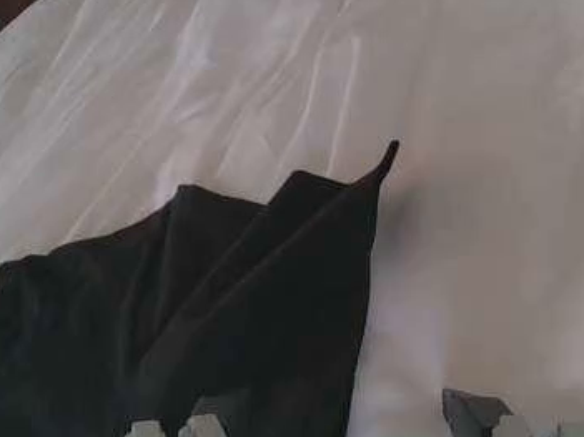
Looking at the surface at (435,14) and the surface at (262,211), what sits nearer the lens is the surface at (262,211).
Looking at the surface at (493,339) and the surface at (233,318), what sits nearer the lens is the surface at (493,339).
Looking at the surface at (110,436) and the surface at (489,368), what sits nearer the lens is the surface at (489,368).
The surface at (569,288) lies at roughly 8.5 in from the camera.
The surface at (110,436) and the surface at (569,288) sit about 8.8 in from each other.
